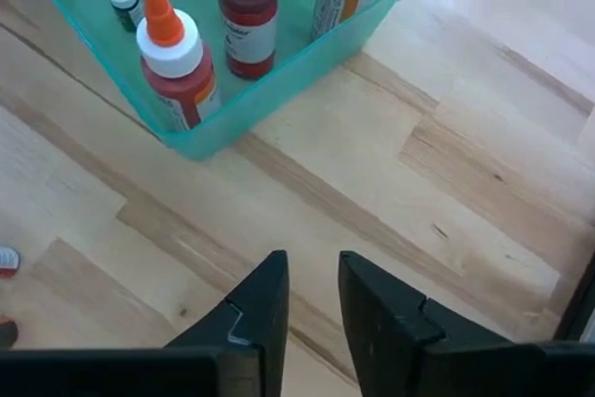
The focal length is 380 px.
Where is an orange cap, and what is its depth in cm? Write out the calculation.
Position in the image: (164, 22)
Edge pixels: (147, 23), (181, 23)
Size in pixels = 181 − 147 = 34 px
Real size ≈ 1.3 cm
Depth = focal length × real size ÷ size in pixels = 380 × 1.3 ÷ 34 = 14.5 cm
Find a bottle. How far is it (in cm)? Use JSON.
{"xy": [176, 53], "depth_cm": 16.3}
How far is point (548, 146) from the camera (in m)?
0.274
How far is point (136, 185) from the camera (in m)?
0.248
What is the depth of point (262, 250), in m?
0.245
